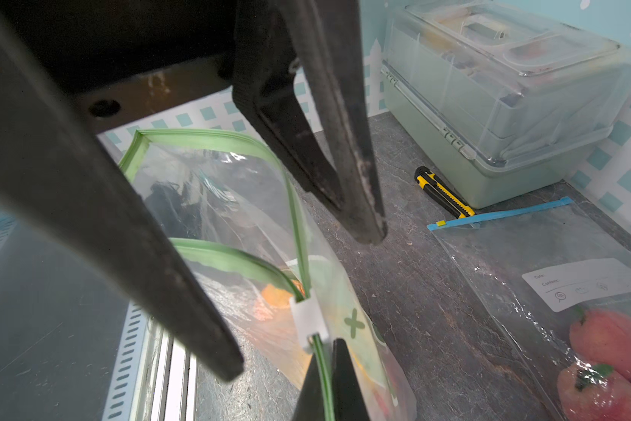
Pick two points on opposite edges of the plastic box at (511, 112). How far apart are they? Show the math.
Actual size ≈ 42.4 cm
Opposite edges: (382, 69), (596, 141)
Apparent size = √((596 − 382)² + (141 − 69)²) = 226 px
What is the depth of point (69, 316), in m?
0.445
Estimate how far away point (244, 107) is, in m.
0.107
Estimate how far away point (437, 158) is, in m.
0.529
